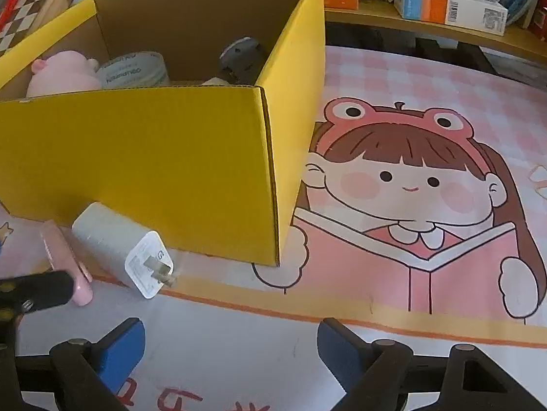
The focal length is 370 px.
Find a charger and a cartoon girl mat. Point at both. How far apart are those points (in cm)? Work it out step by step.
Charger: at (123, 254), depth ≈ 18.4 cm
Cartoon girl mat: at (411, 205), depth ≈ 22.6 cm
Offset in the image plane ≈ 18.2 cm
Depth offset = 22.6 - 18.4 = 4.2 cm
Straight-line distance = sqrt(offset in the image plane^2 + depth offset^2) = sqrt(18.2^2 + 4.2^2) = 18.7 cm
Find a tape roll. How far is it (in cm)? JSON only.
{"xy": [134, 70], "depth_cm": 34.3}
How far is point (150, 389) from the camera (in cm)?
18.0
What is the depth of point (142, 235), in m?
0.188
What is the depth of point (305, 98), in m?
0.217
